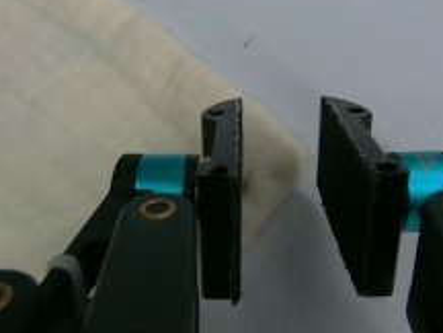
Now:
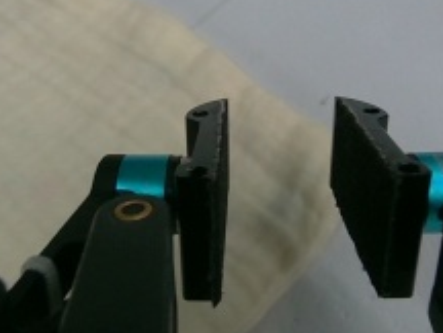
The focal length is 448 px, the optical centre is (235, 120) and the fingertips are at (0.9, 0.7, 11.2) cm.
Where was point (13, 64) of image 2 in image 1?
out of view
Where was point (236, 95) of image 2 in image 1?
[169, 67]
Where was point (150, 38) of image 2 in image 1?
[72, 1]
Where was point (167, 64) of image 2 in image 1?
[89, 31]
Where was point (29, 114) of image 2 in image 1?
out of view
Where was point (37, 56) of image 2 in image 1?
out of view
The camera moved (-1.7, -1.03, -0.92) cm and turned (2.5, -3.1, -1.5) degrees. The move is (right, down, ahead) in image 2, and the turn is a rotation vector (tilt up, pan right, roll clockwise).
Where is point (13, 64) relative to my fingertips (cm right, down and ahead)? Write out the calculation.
Same point in image 1: out of view, so can't triangulate
Estimated depth ~ 16.0 cm
Right of the camera = (x - centre x) * depth / focal length = (13 - 235) * 16.0 / 448 = -7.9 cm
Down from the camera = (y - centre y) * depth / focal length = (64 - 120) * 16.0 / 448 = -2.0 cm
From the fingertips = (right, down, depth) - fingertips = (-7.9, -2.0, 16.0) - (0.9, 0.7, 11.2) = (-8.8, -2.7, 4.8) cm
Between the fingers? no
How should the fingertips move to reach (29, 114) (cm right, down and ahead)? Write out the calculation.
Same point in image 1: out of view, so can't triangulate
Estimated depth ~ 15.0 cm
Right of the camera = (x - centre x) * depth / focal length = (29 - 235) * 15.0 / 448 = -6.9 cm
Down from the camera = (y - centre y) * depth / focal length = (114 - 120) * 15.0 / 448 = -0.2 cm
From the fingertips = (right, down, depth) - fingertips = (-6.9, -0.2, 15.0) - (0.9, 0.7, 11.2) = (-7.8, -0.9, 3.8) cm
Between the fingers? no
